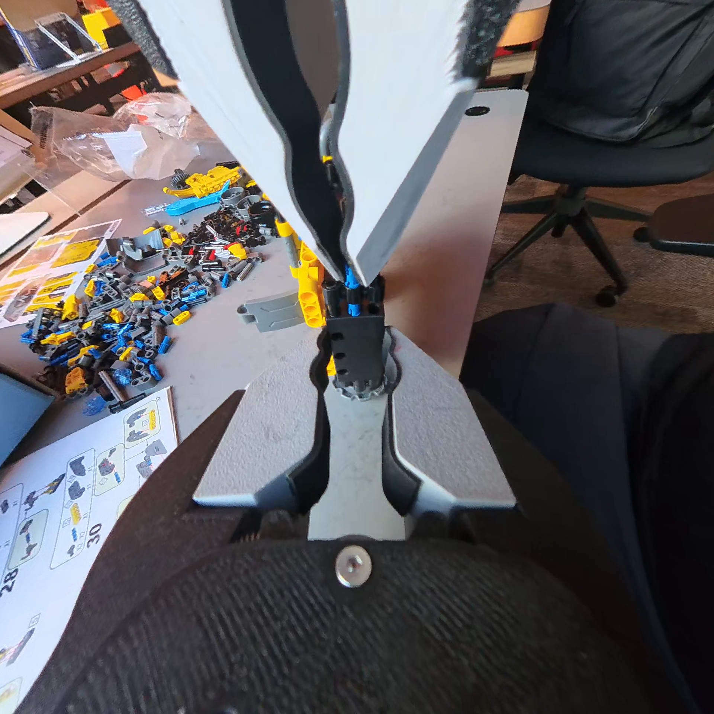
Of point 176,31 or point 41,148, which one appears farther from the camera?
point 41,148

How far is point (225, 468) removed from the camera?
7.0 centimetres

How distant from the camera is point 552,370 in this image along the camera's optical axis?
287 mm

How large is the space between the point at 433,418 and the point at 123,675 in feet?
0.237

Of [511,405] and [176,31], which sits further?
[511,405]

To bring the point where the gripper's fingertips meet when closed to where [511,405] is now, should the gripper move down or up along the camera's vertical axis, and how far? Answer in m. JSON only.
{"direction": "down", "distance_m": 0.062}

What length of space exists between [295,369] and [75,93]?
2.172m

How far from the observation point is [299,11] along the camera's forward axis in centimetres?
6.8

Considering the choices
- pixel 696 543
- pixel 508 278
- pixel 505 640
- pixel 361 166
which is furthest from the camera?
pixel 508 278

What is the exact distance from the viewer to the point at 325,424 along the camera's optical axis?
0.090 meters

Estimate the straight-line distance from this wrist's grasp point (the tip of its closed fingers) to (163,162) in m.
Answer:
0.504

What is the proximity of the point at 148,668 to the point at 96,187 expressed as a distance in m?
0.708

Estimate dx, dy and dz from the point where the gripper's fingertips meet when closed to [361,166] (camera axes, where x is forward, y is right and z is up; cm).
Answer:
(-8.8, 0.1, 2.6)

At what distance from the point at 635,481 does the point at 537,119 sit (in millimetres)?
1003

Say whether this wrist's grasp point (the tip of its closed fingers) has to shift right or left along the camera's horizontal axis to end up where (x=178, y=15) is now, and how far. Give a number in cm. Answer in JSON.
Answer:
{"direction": "left", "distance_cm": 3.2}

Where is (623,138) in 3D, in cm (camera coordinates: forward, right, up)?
(68.7, 61.1, 50.0)

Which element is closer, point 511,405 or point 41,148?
point 511,405

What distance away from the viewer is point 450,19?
4.2 centimetres

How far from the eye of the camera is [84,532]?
176 millimetres

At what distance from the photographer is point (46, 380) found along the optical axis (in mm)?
255

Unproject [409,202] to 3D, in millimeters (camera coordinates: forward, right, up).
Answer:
(72, 13, 37)

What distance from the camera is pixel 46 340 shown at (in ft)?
0.927

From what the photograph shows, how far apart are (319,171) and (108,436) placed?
239mm

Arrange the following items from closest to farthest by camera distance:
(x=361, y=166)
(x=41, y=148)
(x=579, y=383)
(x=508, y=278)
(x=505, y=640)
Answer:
(x=505, y=640)
(x=361, y=166)
(x=579, y=383)
(x=41, y=148)
(x=508, y=278)

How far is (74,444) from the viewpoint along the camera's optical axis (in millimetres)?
215

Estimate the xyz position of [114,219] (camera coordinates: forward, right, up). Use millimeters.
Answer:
(425, -345, 195)

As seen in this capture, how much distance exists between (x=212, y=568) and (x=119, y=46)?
2.303 m
